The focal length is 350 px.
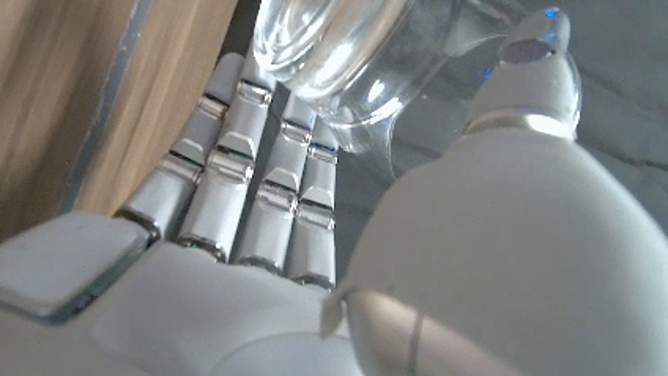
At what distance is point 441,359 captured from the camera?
52mm

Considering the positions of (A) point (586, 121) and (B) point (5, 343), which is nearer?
(B) point (5, 343)

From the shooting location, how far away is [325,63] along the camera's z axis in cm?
10.3

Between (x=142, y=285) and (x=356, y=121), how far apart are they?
0.076 m

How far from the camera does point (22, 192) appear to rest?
0.398ft

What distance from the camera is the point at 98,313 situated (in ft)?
0.184

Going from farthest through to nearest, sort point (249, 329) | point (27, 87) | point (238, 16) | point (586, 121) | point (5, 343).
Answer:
point (586, 121)
point (238, 16)
point (27, 87)
point (249, 329)
point (5, 343)

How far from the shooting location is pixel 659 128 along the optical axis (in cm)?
60.1

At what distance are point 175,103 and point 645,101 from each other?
67.2 cm

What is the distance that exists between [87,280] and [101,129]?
0.480ft

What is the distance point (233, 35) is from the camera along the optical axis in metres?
0.441

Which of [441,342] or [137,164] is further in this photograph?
[137,164]

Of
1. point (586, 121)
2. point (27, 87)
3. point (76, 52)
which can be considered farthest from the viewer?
point (586, 121)

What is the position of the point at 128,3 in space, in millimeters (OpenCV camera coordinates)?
(-101, -84, 158)

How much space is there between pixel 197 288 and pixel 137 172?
231 millimetres

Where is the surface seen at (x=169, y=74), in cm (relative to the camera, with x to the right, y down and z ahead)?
(-13.2, -8.4, 26.3)

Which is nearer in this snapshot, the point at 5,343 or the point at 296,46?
the point at 5,343

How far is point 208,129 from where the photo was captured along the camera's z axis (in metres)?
0.119

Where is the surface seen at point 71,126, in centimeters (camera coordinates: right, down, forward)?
(-11.8, -2.6, 14.2)

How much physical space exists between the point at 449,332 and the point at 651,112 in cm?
71.9

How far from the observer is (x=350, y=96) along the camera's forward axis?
0.107 metres

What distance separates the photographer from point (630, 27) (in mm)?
579

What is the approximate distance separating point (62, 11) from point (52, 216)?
8.9 cm
